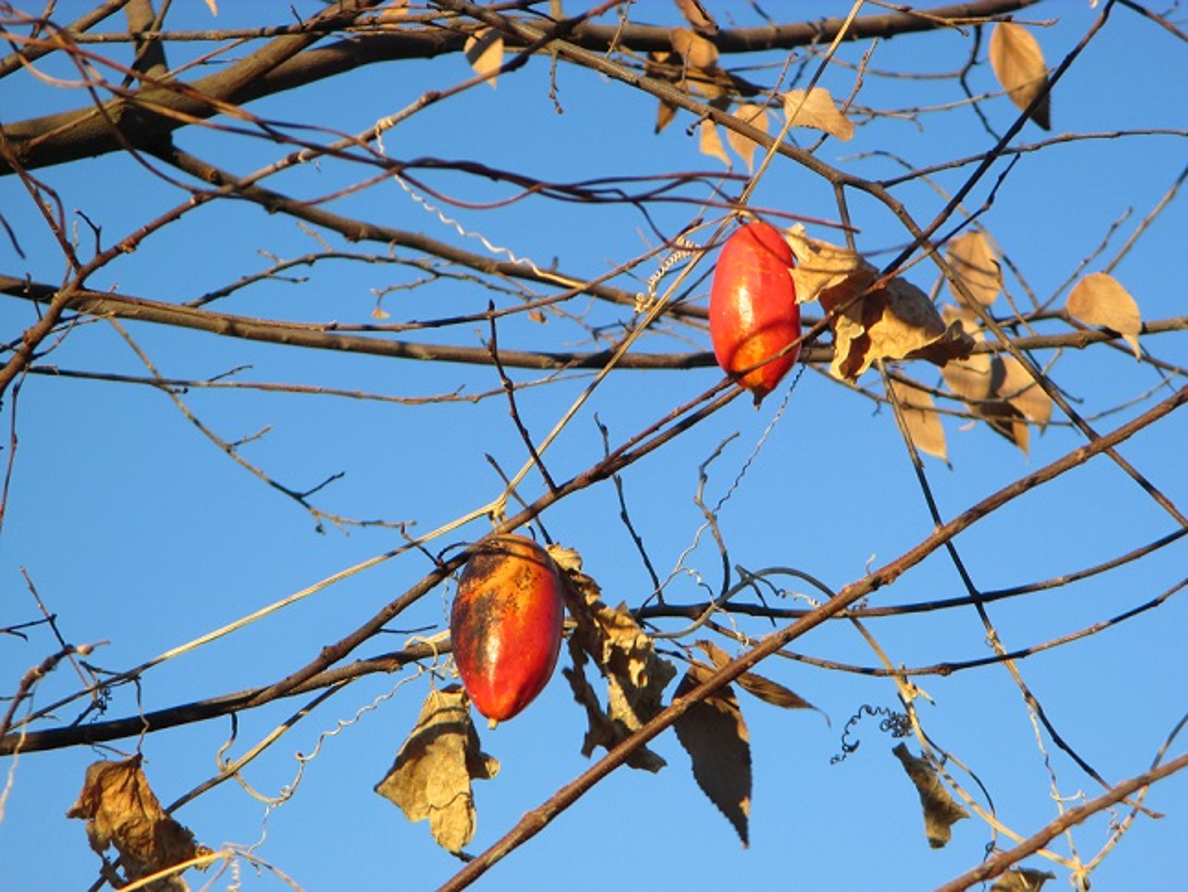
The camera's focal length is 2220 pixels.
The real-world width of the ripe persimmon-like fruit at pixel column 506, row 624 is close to 3.7cm.
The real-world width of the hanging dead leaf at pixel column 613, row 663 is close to 3.2cm.
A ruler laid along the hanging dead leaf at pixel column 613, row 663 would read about 8.3cm.
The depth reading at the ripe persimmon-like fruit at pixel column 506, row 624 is 74.9cm.
